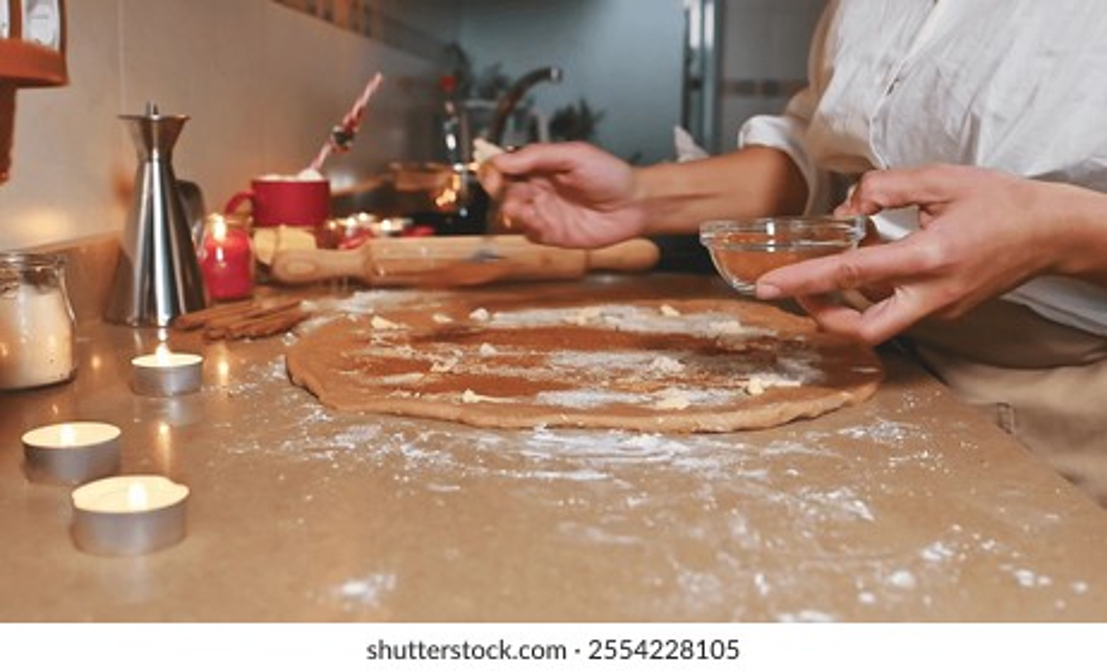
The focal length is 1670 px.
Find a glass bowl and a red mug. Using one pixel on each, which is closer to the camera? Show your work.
Glass bowl: pixel (775, 243), depth: about 117.4 cm
Red mug: pixel (286, 202), depth: about 174.5 cm
Compare the depths: 117.4 < 174.5
Closer: glass bowl
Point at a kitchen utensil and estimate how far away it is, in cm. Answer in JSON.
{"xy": [458, 260], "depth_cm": 165.5}
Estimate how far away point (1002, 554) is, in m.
0.944
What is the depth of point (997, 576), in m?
0.924
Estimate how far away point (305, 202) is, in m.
1.755
